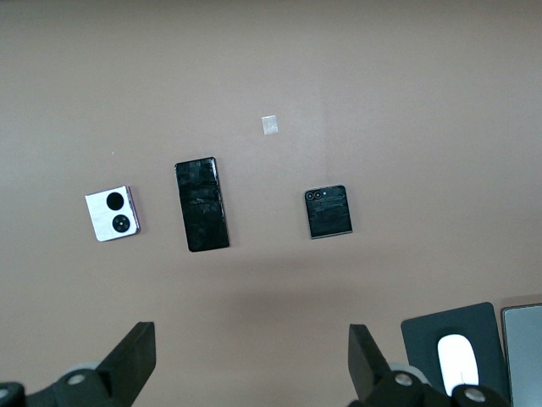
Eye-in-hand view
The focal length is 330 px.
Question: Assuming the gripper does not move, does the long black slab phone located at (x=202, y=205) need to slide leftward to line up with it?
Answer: no

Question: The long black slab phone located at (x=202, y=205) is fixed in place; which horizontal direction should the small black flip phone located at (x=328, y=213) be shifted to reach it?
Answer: left

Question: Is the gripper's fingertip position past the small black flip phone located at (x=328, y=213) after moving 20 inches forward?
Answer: yes

